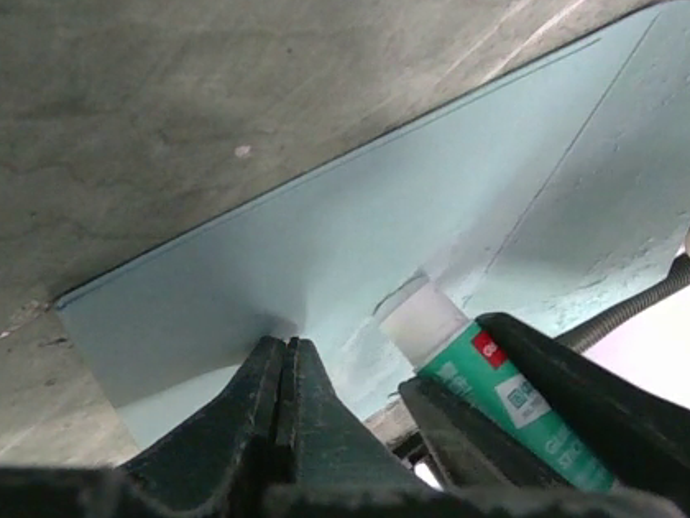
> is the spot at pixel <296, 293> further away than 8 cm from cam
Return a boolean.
True
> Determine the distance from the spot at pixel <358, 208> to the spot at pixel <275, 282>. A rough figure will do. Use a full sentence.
The spot at pixel <275, 282> lies at a distance from the spot at pixel <358, 208> of about 2 cm.
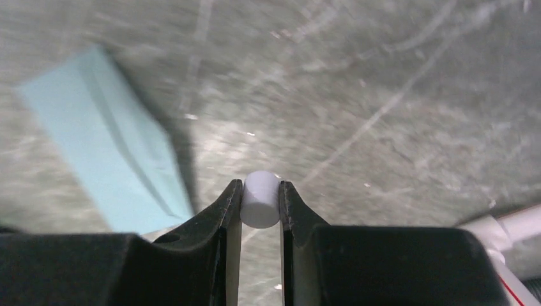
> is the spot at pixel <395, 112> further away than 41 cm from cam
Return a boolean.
False
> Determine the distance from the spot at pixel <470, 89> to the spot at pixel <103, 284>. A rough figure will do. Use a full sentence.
The spot at pixel <103, 284> lies at a distance from the spot at pixel <470, 89> of about 31 cm.
